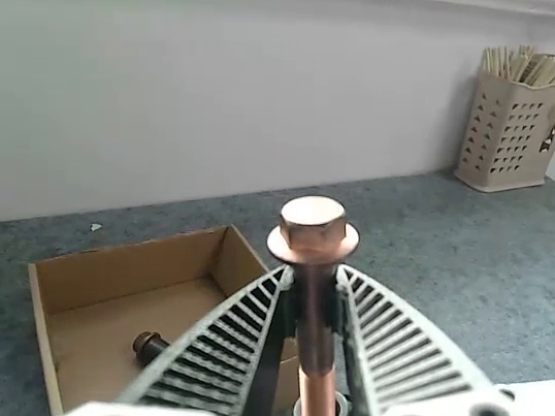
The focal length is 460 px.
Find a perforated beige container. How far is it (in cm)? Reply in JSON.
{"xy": [518, 121], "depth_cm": 61.7}
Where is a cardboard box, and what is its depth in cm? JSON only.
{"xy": [98, 297], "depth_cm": 36.4}
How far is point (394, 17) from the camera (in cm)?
53.4
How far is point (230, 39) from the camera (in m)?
0.46
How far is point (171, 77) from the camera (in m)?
0.45
